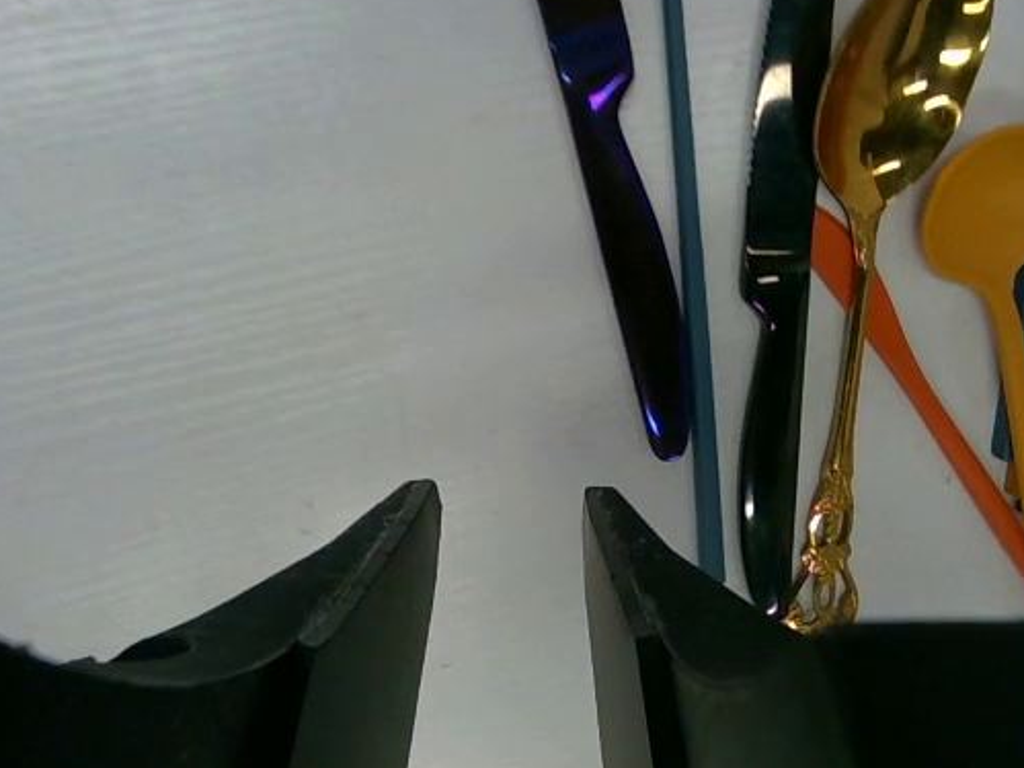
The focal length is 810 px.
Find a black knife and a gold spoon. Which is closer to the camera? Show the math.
Black knife: at (774, 274), depth ≈ 21.5 cm
Gold spoon: at (901, 77), depth ≈ 18.3 cm
Compare the depths: 18.3 < 21.5
Answer: gold spoon
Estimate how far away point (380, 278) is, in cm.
20.3
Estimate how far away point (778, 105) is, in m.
0.202
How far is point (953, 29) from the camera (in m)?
0.179
